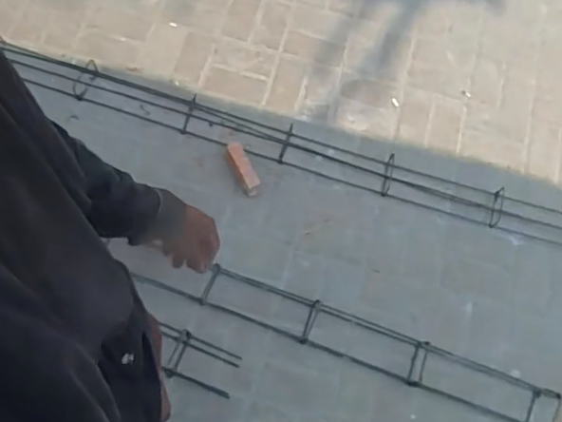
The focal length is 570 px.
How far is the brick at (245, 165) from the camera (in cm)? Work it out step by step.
Endpoints: (229, 142), (255, 193)
True size ≈ 16.8 cm
Size in pixels = √((255 − 229)² + (193 − 142)²) = 57 px
Depth = focal length × true size ÷ size in pixels = 570 × 16.8 ÷ 57 = 168.0 cm
